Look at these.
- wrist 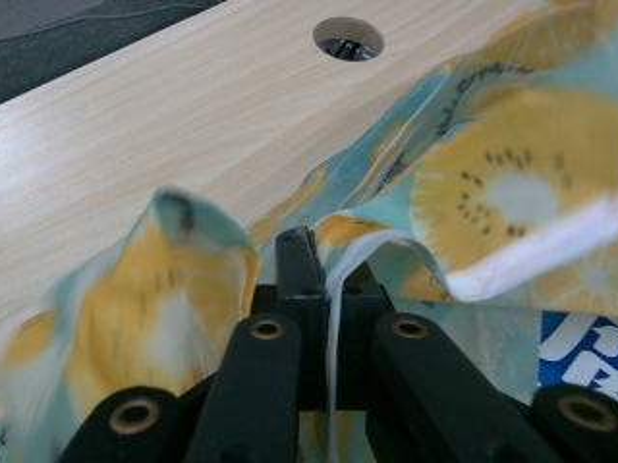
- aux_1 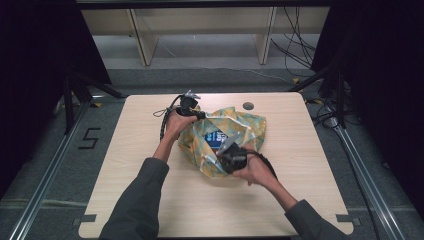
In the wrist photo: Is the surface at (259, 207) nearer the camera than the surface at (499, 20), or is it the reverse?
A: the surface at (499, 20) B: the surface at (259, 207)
B
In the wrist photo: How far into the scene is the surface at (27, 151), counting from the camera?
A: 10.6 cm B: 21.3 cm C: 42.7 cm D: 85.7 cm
B
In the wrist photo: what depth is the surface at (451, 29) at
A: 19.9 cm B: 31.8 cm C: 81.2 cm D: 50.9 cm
B
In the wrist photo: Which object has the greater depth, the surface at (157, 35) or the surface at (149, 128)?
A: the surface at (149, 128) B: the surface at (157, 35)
B
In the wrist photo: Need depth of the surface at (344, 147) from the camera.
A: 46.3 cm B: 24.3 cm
B
